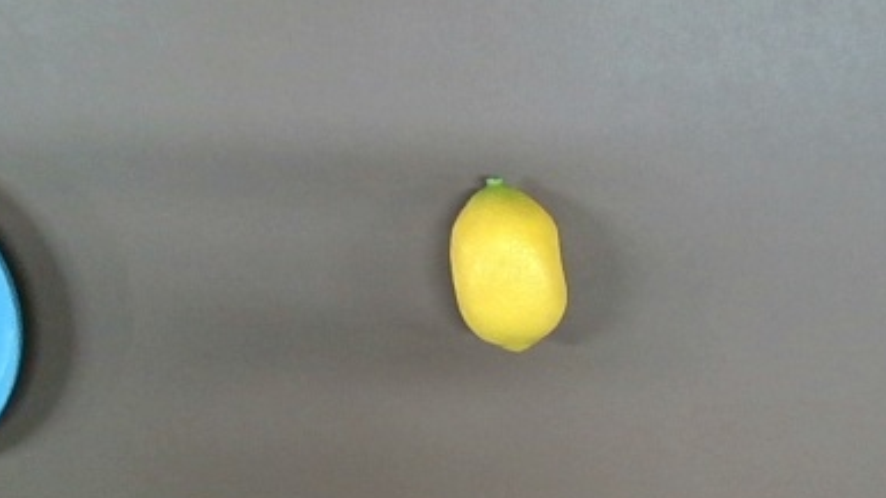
Operator: will need to grip the yellow lemon, how wide is it
Robot: roughly 6.0 centimetres
Operator: wondering how long the yellow lemon is
Robot: roughly 9.6 centimetres
Operator: How far is the yellow lemon from where the picture was taken?
Robot: roughly 45.6 centimetres
